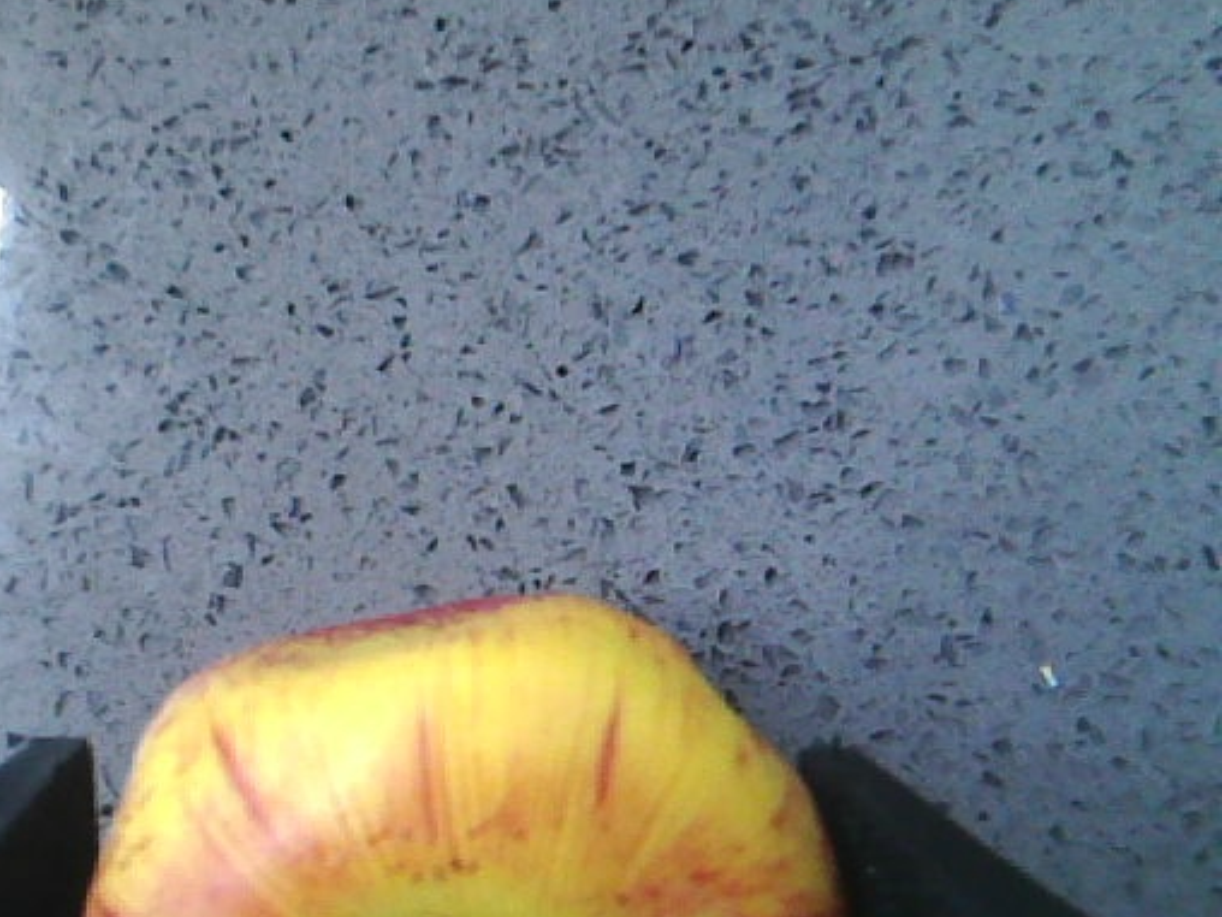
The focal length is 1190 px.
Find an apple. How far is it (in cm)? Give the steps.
Position in the image: (460, 877)
Opposite edges: (97, 872), (833, 872)
Size in pixels = 833 - 97 = 736 px
Actual size ≈ 6.0 cm
Depth = focal length × actual size / size in pixels = 1190 × 6.0 / 736 = 9.7 cm
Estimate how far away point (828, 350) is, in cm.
16.3
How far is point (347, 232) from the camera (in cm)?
16.8
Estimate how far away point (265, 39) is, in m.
0.172
